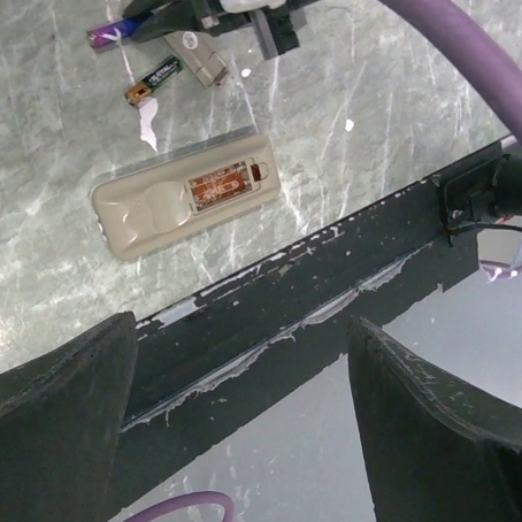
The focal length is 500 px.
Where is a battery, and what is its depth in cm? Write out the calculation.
Location: (169, 68)
Endpoints: (127, 101), (180, 59)
Apparent span = sqrt((180 - 127)**2 + (101 - 59)**2) = 68 px
Real span ~ 4.4 cm
Depth = focal length * real span / apparent span = 500 * 4.4 / 68 = 32.4 cm
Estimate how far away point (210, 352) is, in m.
0.371
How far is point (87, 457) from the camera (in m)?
0.107
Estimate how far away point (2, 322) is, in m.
0.288
